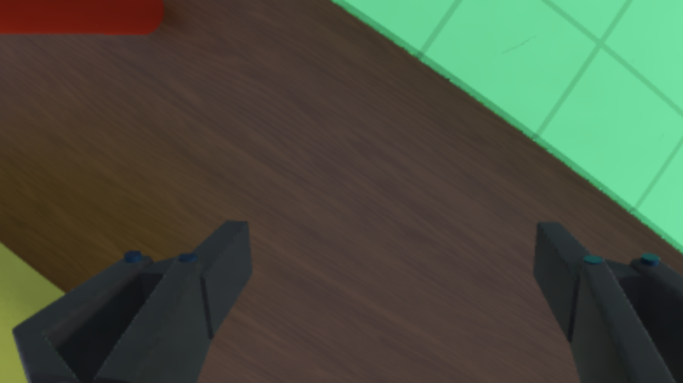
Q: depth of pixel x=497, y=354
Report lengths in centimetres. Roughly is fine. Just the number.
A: 112
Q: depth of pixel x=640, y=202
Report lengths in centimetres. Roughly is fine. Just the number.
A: 19
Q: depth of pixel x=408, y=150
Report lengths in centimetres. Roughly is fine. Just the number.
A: 102
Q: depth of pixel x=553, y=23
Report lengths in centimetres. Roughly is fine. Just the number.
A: 18
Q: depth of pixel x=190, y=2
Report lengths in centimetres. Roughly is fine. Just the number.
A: 98
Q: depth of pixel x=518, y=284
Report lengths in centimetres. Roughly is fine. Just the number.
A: 107
